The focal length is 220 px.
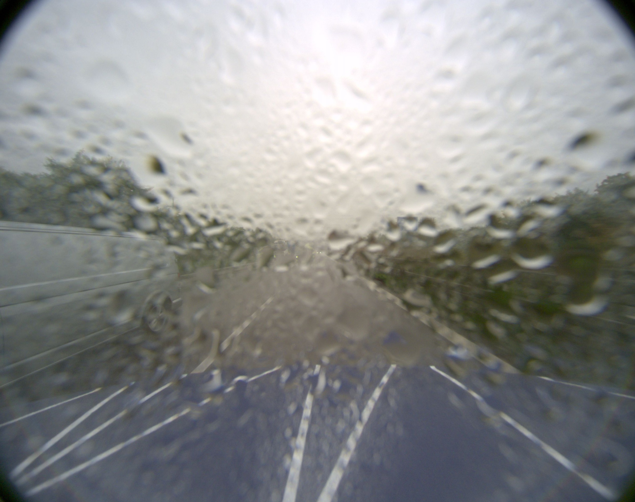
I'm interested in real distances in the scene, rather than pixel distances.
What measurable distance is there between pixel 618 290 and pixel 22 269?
25.8 feet

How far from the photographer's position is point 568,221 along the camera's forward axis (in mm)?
24748

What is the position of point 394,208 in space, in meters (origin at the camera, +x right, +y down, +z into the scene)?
(16.57, -9.84, 48.81)

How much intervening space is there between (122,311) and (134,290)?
0.43 m

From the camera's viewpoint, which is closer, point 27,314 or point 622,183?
point 27,314

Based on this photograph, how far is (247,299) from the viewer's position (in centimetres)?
798

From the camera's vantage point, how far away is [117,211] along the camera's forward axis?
827 inches

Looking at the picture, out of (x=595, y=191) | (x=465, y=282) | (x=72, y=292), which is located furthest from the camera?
(x=595, y=191)

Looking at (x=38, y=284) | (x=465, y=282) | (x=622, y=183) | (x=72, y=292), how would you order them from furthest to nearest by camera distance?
(x=622, y=183)
(x=465, y=282)
(x=72, y=292)
(x=38, y=284)

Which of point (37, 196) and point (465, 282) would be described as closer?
point (465, 282)

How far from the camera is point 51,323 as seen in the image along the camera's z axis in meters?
2.53

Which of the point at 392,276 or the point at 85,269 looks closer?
the point at 85,269

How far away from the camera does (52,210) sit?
1708cm

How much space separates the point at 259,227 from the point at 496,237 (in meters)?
65.9

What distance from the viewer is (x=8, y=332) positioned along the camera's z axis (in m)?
2.18

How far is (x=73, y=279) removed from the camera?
284 centimetres

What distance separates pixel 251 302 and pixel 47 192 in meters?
20.3

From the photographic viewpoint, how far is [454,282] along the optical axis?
7.97 m

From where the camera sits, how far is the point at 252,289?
9707 millimetres

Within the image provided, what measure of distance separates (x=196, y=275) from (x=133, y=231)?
24.2 m

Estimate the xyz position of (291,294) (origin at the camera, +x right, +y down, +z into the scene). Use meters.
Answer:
(-1.05, 1.55, 8.54)

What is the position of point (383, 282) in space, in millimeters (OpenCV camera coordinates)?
(3025, 1376, 10444)

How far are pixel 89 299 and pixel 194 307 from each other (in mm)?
2988
